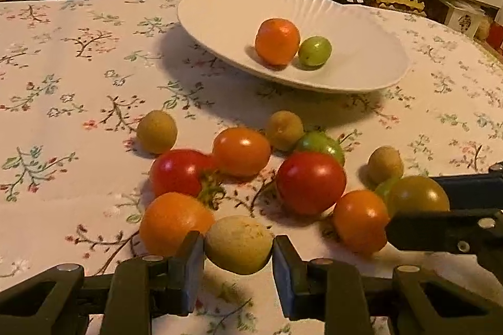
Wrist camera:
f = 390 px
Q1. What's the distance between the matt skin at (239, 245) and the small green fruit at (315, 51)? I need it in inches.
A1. Best guess: 9.5 in.

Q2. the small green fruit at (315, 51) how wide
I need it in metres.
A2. 0.030 m

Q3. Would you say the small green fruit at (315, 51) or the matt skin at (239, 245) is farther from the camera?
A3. I think the small green fruit.

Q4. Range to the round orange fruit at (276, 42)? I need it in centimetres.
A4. It's about 31.9 cm away.

